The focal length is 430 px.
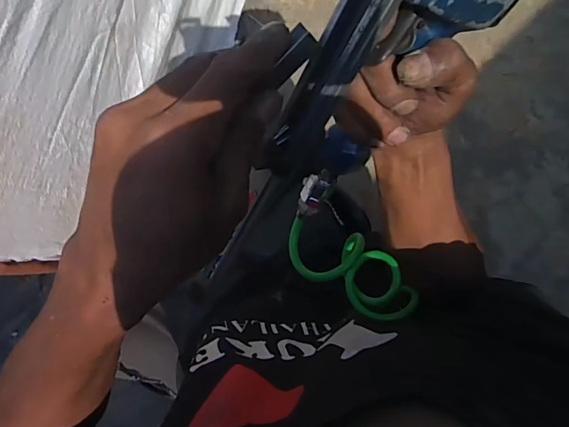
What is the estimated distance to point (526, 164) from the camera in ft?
2.815

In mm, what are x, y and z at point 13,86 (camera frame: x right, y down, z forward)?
(-277, -130, 434)

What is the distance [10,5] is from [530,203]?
893 mm

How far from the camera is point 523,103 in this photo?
2.787 feet

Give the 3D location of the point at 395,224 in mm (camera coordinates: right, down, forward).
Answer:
(103, 10, 396)

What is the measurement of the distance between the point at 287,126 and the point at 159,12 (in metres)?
0.491

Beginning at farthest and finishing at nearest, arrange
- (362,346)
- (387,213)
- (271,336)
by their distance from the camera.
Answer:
1. (271,336)
2. (387,213)
3. (362,346)

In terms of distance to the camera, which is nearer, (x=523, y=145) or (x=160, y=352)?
(x=160, y=352)

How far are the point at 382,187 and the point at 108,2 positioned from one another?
0.419m

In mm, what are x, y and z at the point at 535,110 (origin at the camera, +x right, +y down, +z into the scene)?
(507, -208, 855)

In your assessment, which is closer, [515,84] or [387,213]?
[387,213]

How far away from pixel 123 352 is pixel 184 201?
0.552m

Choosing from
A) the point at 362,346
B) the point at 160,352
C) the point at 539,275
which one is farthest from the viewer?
the point at 539,275

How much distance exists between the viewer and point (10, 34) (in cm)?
41.5

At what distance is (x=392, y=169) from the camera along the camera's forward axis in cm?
36.0

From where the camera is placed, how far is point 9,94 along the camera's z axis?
432mm

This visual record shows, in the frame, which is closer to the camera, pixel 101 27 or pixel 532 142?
pixel 101 27

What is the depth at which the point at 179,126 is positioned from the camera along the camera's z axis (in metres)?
0.175

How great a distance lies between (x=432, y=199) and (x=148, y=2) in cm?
49.8

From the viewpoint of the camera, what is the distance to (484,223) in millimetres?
854

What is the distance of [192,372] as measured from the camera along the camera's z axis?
388 millimetres

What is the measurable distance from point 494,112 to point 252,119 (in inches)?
31.21

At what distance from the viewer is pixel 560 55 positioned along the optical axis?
2.803 feet
